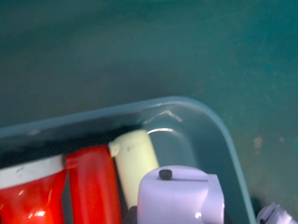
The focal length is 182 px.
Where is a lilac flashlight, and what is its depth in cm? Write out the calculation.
Position in the image: (178, 210)
Edges: (137, 210), (224, 210)
Span in the image = 224 - 137 = 87 px
True span: about 3.5 cm
Depth = focal length * true span / span in the image = 182 * 3.5 / 87 = 7.3 cm
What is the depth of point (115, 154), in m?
0.159
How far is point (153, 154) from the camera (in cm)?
16.5
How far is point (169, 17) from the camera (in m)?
0.233
